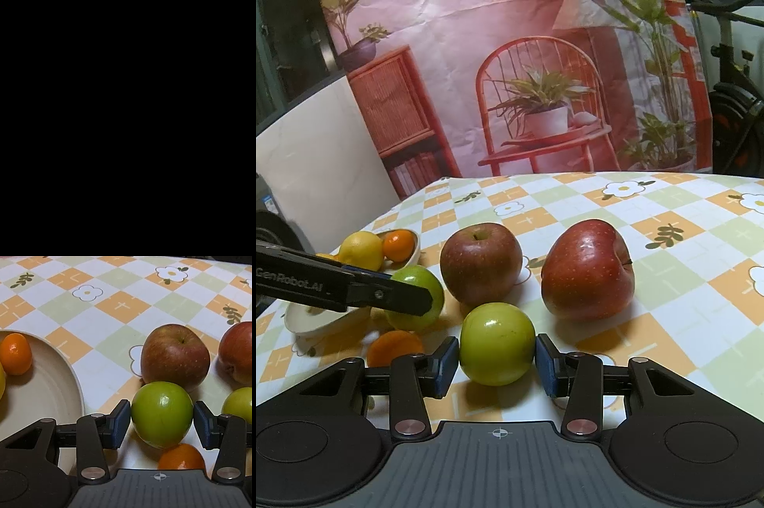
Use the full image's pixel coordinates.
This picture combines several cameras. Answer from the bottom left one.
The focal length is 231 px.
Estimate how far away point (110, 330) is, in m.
0.267
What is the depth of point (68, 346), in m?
0.239
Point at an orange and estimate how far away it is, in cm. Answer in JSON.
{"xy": [181, 457], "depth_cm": 14.1}
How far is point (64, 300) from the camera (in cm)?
29.2
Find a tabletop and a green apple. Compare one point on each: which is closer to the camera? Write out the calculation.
Tabletop: pixel (134, 303), depth ≈ 31.2 cm
Green apple: pixel (162, 414), depth ≈ 13.8 cm
Depths: 13.8 < 31.2
Closer: green apple
